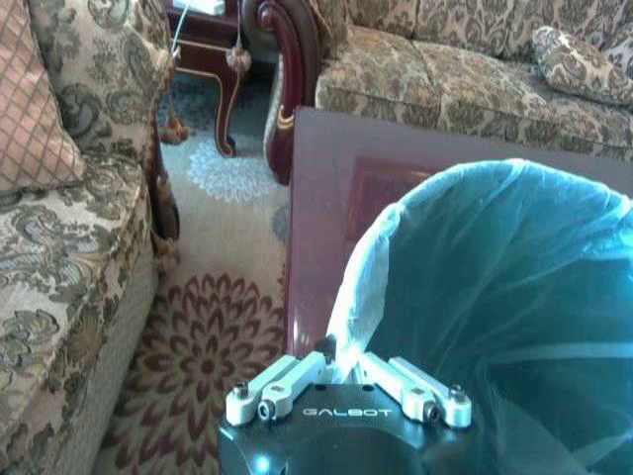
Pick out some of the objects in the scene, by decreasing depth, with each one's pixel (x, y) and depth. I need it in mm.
floral sofa: [460, 66], 1483 mm
floral pillow: [569, 64], 1477 mm
wooden side table: [205, 42], 1261 mm
floral rug: [216, 322], 1048 mm
floral sofa: [78, 270], 565 mm

